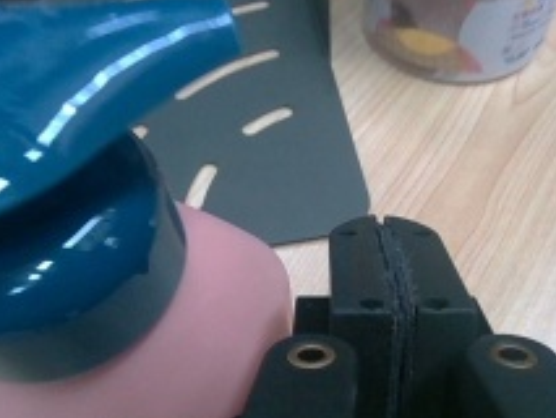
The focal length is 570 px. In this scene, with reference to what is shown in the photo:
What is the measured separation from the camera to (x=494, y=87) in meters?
0.265

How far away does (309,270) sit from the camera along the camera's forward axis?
0.214 metres

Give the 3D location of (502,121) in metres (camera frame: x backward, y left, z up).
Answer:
(-0.252, -0.102, 0.040)

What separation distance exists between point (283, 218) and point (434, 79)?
4.15 inches

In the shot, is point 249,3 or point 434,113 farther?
point 249,3

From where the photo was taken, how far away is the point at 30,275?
7.6 centimetres

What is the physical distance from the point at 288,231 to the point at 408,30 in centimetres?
11.0

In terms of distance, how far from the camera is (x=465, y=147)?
24.4cm

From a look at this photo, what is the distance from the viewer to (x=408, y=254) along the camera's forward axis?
0.321ft

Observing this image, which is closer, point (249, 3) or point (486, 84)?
point (486, 84)

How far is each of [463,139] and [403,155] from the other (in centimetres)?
2.9

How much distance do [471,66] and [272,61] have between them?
3.71 inches

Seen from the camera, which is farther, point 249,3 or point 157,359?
point 249,3

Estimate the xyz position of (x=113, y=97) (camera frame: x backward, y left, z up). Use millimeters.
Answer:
(-71, 20, 13)

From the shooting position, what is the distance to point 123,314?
3.46 inches

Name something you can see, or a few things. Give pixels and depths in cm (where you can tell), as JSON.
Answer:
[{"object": "pump bottle", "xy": [165, 327]}, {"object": "rack", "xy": [270, 103], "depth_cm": 26.6}, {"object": "jar", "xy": [465, 1], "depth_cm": 23.3}]

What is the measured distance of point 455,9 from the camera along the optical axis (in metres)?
0.237

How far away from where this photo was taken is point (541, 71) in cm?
26.9
